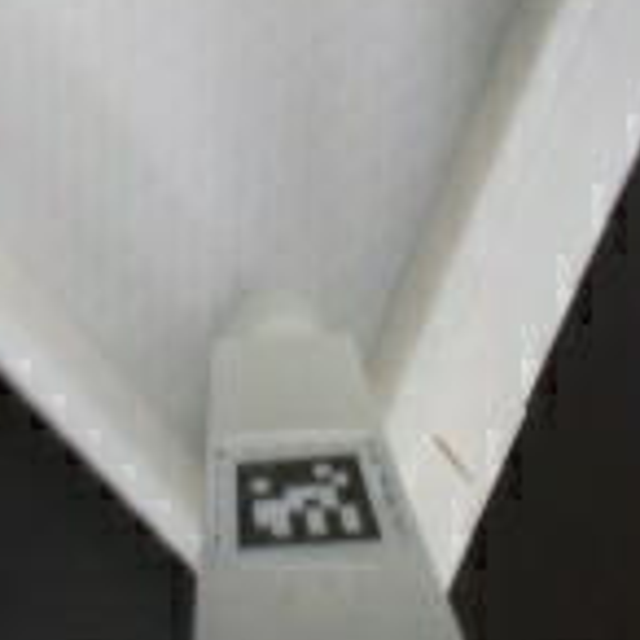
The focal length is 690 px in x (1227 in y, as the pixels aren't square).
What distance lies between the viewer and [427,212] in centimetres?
18.6

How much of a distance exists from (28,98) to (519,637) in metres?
0.161

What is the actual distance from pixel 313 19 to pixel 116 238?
5.9 cm

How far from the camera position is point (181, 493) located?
0.164m

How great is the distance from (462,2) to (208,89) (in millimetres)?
67

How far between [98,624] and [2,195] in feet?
0.230

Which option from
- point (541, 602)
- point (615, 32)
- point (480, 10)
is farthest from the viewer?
point (541, 602)

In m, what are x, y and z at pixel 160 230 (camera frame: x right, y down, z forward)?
(-0.041, -0.013, 0.177)

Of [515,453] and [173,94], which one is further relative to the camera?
[515,453]

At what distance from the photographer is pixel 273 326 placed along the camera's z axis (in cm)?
17.2

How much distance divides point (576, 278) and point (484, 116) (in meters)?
0.031

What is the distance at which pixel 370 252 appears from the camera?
186 mm

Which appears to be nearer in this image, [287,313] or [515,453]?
[287,313]

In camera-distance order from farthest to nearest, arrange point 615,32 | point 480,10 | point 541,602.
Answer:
point 541,602, point 480,10, point 615,32

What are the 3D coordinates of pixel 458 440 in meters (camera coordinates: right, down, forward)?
(0.033, 0.016, 0.168)

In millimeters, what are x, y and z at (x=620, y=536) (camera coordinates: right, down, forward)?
(89, 36, 211)

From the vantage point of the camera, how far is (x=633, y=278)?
0.659 ft

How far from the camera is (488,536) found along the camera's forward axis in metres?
0.203

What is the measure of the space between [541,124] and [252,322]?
7.4 centimetres

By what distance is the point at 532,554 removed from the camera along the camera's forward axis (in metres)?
0.207

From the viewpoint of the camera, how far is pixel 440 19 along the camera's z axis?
182 mm

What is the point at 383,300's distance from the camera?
188 mm

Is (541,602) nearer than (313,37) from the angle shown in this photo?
No
